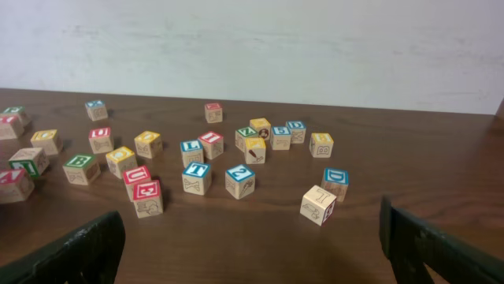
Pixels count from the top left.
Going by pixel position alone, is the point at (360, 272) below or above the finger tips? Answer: The point at (360, 272) appears below the finger tips in the shot.
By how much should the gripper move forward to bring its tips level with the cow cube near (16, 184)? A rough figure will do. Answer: Estimated 19 cm.
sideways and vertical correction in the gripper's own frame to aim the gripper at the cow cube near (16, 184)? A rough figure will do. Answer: It's 29 cm to the left and 11 cm down in the gripper's frame.
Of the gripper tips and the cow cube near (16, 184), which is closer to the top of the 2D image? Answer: The cow cube near (16, 184) is nearer the top of the 2D image than the gripper tips.
